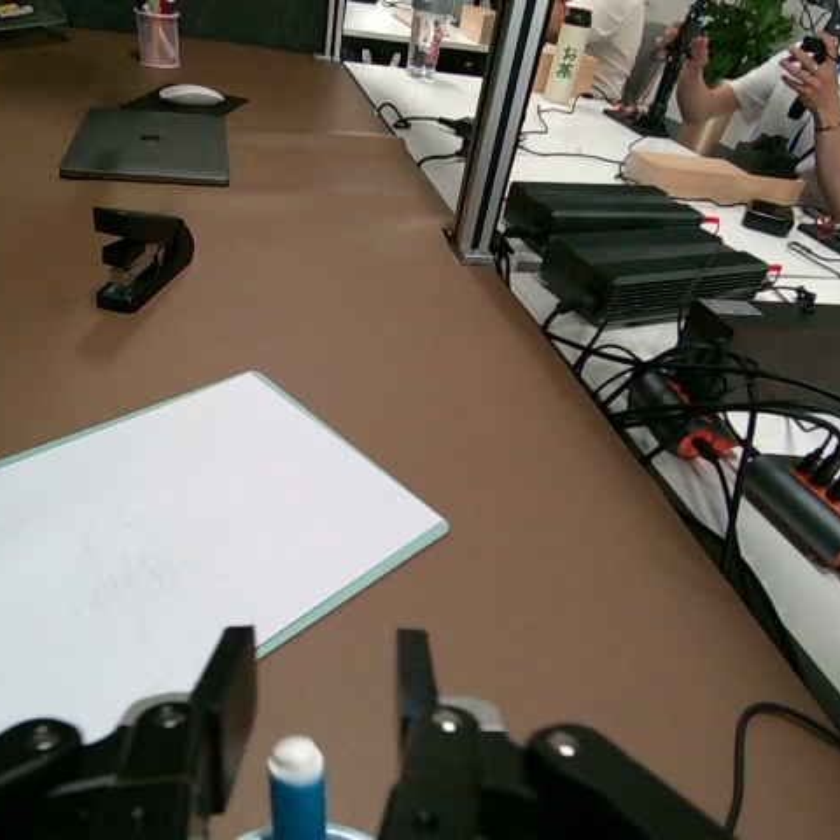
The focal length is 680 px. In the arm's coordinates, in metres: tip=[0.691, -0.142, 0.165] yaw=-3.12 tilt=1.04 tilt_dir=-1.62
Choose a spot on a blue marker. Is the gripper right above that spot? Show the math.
Blue marker: at (298, 788)
Going straight down, the gripper lands at: (318, 742)
Offset right in the picture ≈ -0.004 m
Offset up in the picture ≈ -0.012 m
Picture right, in the arm's axes = (cos(yaw), sin(yaw)) = (cos(-3.12), sin(-3.12)) = (-1.000, -0.022)
Picture up, in the arm's axes = (-sin(yaw), cos(yaw)) = (0.022, -1.000)
Move = offset right · picture right + offset up · picture up = -0.004 · (-1.000, -0.022) + (-0.012) · (0.022, -1.000) = (0.004, 0.012) m
Target = tip + move = (0.691, -0.142) + (0.004, 0.012) = (0.695, -0.130) m
Distance to move = √(0.004² + 0.012²) = 0.013 m
Lined up (within 0.02 m)? 0.013 < 0.02, so yes
